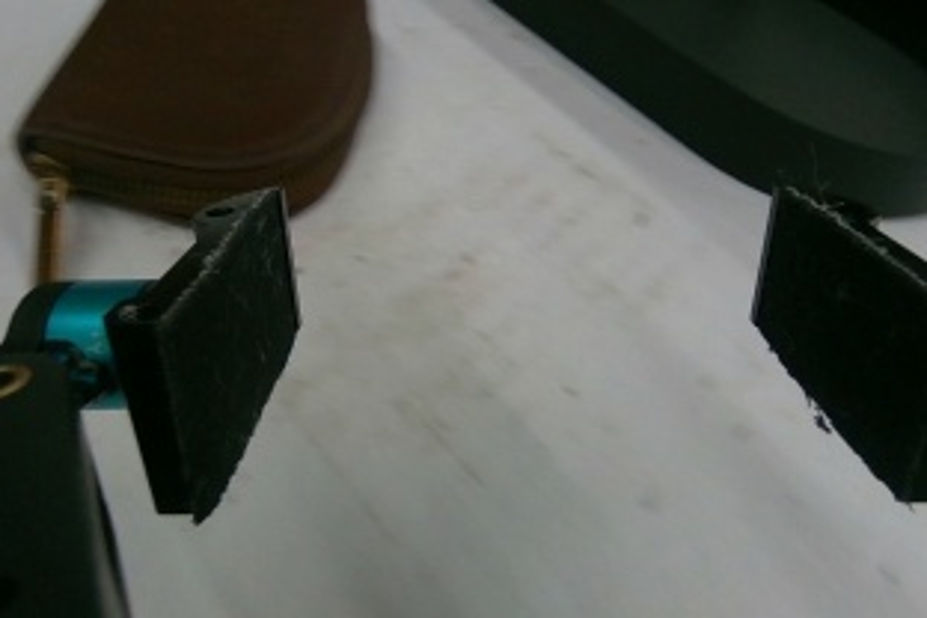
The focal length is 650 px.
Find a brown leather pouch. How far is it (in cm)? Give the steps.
Pixel: (197, 108)
Opposite edges: (64, 59), (367, 97)
Apparent span = √((367 - 64)² + (97 - 59)²) = 305 px
Physical span ≈ 8.4 cm
Depth = focal length · physical span / apparent span = 650 · 8.4 / 305 = 17.9 cm
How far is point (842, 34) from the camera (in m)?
0.281
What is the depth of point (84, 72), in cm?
17.6
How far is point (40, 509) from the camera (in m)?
0.051
